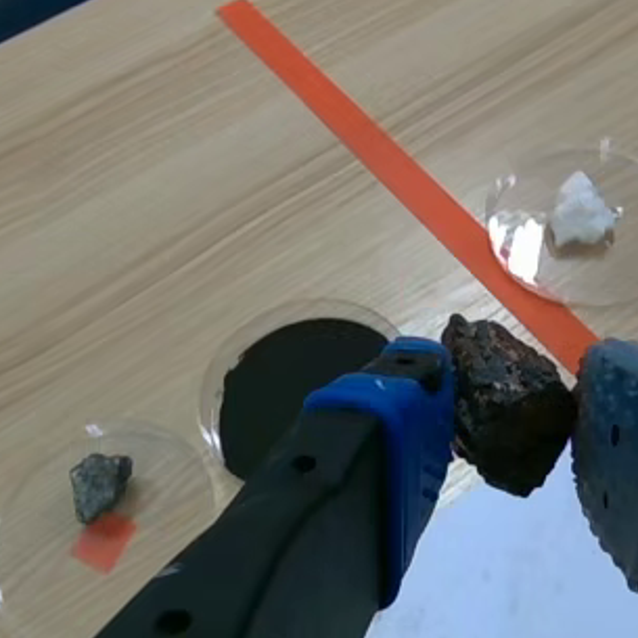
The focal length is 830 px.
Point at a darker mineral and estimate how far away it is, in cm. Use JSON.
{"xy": [513, 400], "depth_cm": 14.8}
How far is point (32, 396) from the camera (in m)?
0.343
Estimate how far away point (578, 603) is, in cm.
28.5
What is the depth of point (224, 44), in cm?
44.7
